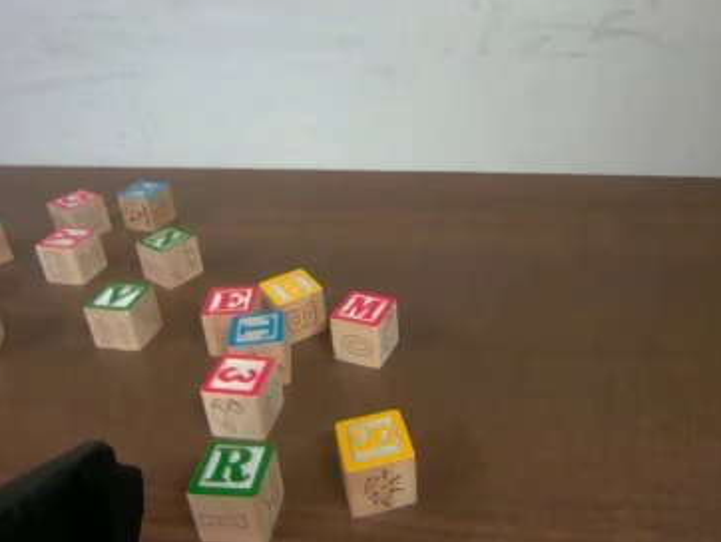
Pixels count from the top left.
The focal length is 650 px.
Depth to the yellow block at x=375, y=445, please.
11.2 inches
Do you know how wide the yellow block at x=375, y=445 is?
1.2 inches
